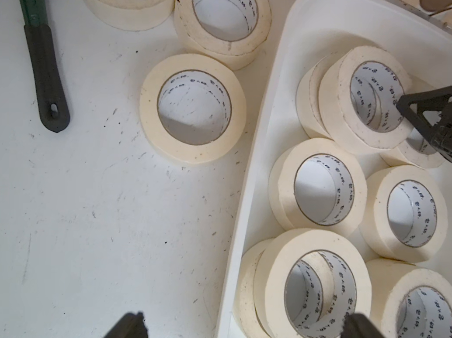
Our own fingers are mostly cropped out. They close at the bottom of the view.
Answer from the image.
Do you know how far the fingertips are from the cream masking-tape roll located at column 116, row 1? (Unit: cm) Digits only. 32.8
Is the black handle located at column 55, row 117 less than 50 centimeters away from the gripper tips or not? Yes
